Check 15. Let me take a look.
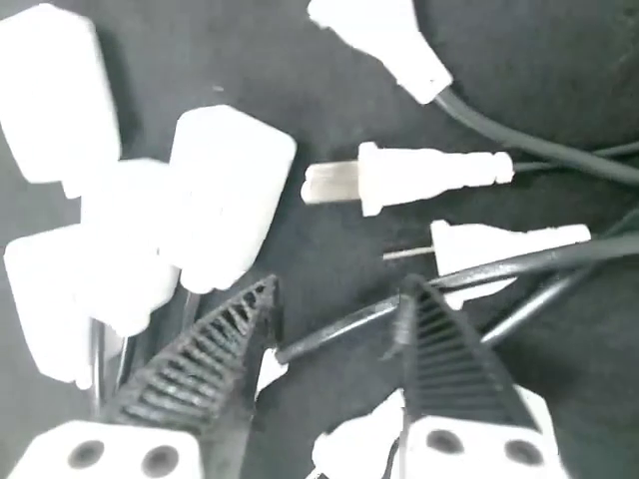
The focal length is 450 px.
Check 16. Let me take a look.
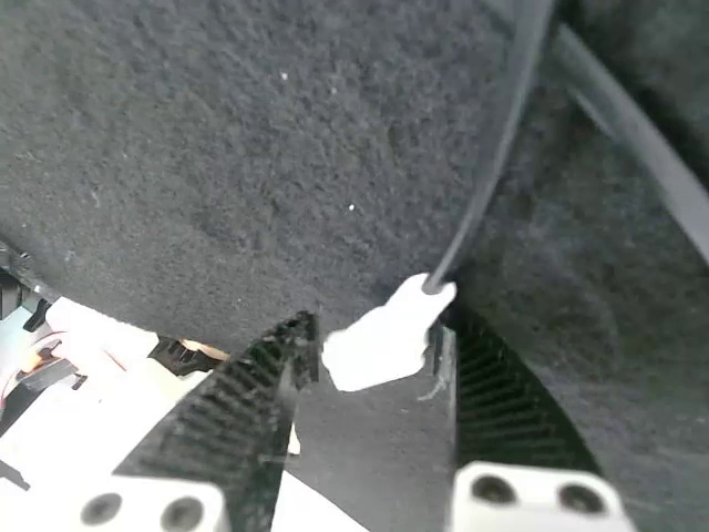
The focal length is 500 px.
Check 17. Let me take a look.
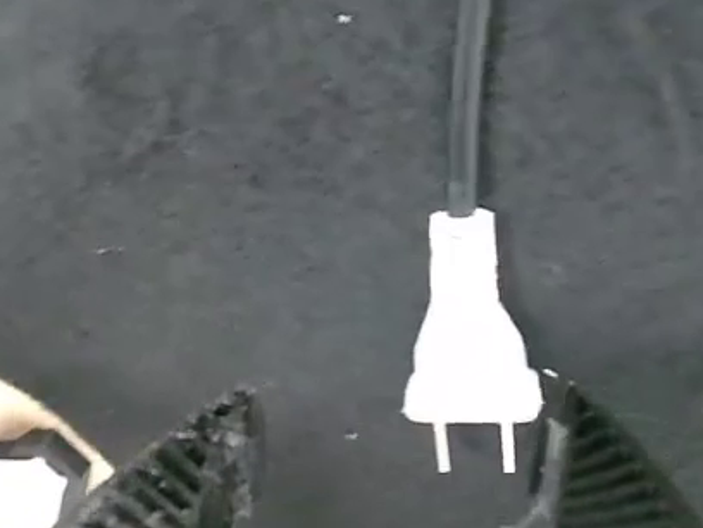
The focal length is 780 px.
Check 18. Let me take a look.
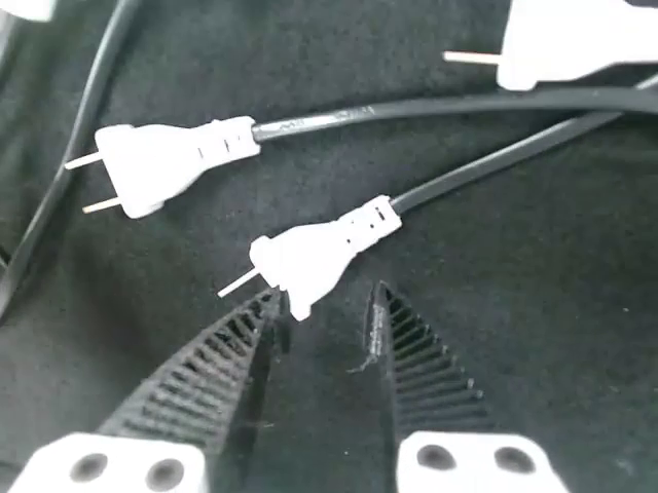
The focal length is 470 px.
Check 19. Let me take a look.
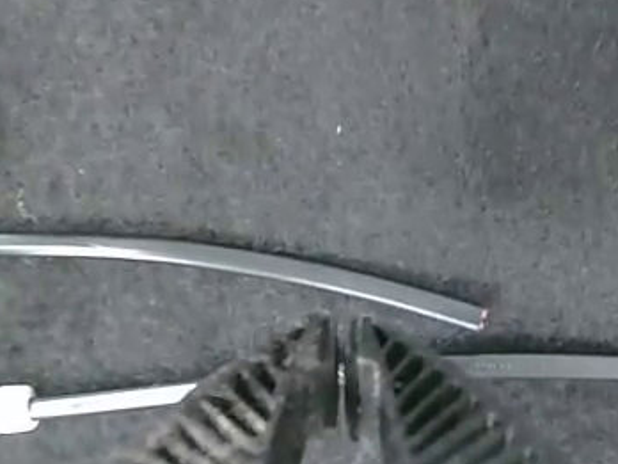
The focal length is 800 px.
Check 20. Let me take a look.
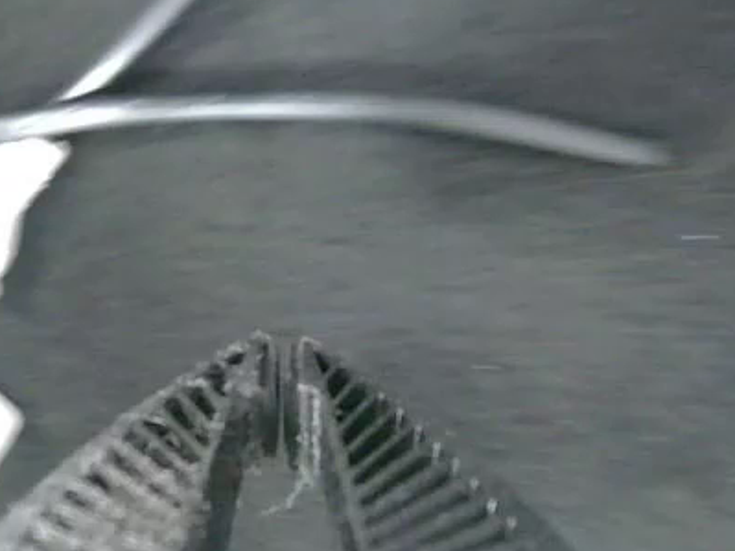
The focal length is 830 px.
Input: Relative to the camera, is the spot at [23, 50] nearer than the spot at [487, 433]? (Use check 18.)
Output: no
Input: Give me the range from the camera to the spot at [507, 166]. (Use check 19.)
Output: 145mm.
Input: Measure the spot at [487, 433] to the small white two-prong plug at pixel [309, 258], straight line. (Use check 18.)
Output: Approximately 65mm.
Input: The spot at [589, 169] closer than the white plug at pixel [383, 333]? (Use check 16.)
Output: yes
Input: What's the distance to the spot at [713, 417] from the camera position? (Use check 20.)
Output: It's about 175mm away.
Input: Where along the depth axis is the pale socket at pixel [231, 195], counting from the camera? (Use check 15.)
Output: It's roughly 128mm from the lens.
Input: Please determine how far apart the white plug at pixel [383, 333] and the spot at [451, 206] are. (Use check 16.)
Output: Somewhere around 38mm.
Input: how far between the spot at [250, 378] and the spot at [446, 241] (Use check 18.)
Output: Somewhere around 65mm.
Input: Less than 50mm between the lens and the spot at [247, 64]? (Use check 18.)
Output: no
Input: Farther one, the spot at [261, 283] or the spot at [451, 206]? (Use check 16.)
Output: The more distant is the spot at [261, 283].
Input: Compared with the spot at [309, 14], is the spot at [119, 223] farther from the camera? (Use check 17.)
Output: yes
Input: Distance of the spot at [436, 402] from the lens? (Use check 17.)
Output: Somewhere near 156mm.
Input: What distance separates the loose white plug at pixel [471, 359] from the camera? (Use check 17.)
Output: It's about 150mm away.
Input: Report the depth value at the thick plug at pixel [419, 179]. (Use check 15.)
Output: 119mm, roughly.
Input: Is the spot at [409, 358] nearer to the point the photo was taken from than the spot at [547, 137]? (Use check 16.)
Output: no
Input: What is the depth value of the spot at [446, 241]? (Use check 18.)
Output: 128mm, roughly.
